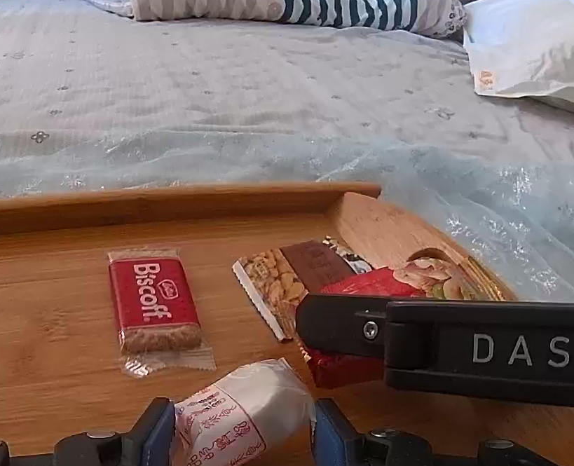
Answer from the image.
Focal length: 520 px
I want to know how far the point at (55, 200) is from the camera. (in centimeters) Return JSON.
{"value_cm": 25.1}
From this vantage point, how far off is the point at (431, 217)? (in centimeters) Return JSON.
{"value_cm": 34.1}
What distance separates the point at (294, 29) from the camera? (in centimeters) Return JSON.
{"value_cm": 96.5}
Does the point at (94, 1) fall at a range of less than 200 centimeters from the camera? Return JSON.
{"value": true}
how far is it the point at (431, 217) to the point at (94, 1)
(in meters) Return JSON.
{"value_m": 0.942}
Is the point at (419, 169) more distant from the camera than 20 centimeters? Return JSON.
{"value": true}
